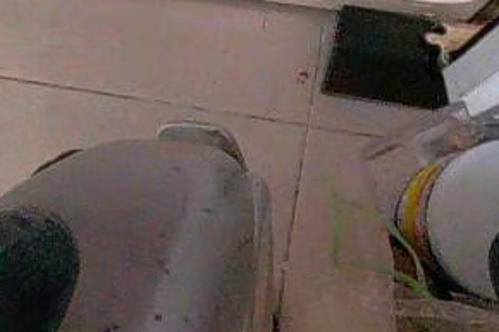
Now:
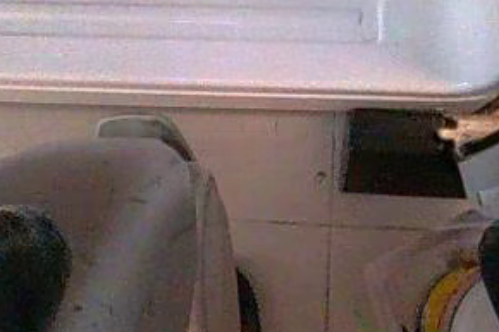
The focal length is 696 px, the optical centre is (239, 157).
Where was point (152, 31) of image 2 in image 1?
out of view
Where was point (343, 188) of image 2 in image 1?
[324, 89]
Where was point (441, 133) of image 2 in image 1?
[428, 37]
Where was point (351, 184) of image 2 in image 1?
[333, 86]
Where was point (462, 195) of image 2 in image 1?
[443, 99]
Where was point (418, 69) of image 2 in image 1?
out of view
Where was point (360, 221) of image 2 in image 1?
[338, 124]
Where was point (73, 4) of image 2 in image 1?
out of view
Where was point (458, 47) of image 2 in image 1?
out of view
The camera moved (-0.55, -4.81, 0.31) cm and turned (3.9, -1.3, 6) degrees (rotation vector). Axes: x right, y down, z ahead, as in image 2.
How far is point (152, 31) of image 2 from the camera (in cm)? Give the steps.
Same point in image 1: out of view, so can't triangulate
Depth by eye ≈ 45.9 cm
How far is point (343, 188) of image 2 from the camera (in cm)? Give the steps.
Same point in image 1: (324, 89)
Lens distortion: small
Corrected for the turn = (324, 89) rotated by (-3.9, 1.3, -6) degrees = (335, 127)
Disparity in y = 127 - 188 = -61 px
Pixels from centre = 127 - 157 = -30 px
Depth = (focal length * move down - pixels from centre * move ahead) / disparity = (696 * (-4.81) - (-30) * 0.31) / (-61) = (-3347.76 - (-9.3)) / (-61) = -3338.46 / (-61) = 54.7 cm
